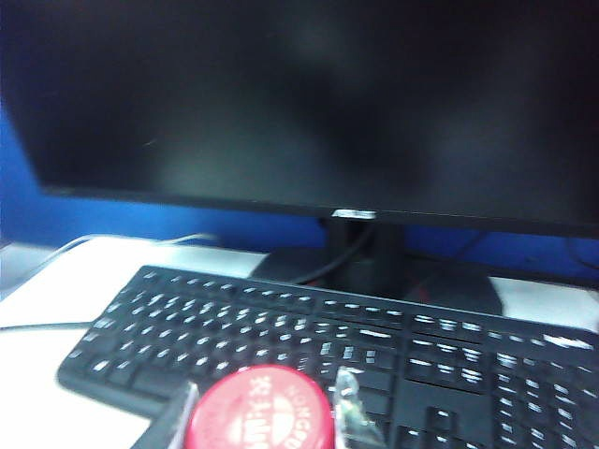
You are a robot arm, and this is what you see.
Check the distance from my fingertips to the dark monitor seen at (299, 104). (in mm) 234 mm
